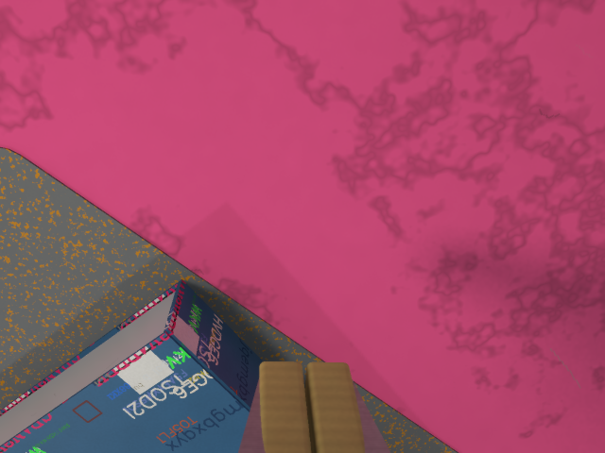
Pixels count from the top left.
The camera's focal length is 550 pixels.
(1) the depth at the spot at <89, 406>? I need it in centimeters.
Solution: 18.1
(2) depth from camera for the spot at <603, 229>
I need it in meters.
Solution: 0.202
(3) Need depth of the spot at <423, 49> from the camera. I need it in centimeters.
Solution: 17.1
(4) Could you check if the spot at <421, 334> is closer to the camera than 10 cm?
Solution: No
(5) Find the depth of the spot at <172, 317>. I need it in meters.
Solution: 0.177
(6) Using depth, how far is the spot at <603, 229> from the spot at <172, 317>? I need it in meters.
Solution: 0.154
